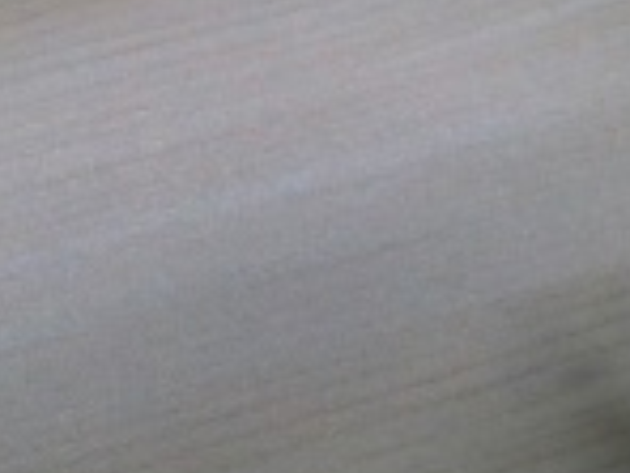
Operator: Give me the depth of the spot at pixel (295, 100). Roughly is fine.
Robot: 12 cm
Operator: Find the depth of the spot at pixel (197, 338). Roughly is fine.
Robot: 11 cm
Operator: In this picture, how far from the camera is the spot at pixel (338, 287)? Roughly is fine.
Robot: 11 cm
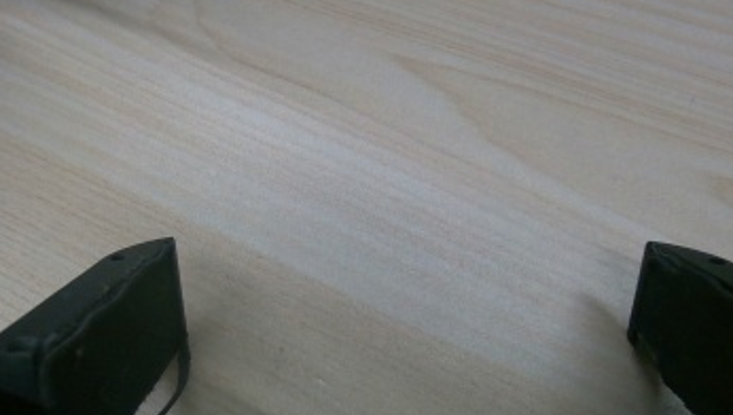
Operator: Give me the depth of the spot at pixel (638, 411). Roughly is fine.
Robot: 9 cm
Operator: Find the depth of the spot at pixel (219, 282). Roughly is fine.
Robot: 10 cm
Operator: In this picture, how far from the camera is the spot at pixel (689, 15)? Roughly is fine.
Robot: 14 cm
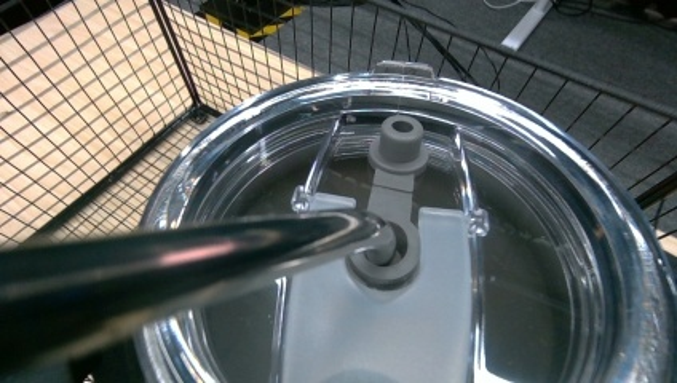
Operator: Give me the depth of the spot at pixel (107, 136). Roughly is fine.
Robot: 31 cm
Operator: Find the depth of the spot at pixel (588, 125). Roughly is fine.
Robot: 119 cm
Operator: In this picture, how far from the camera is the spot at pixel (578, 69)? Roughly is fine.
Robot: 132 cm
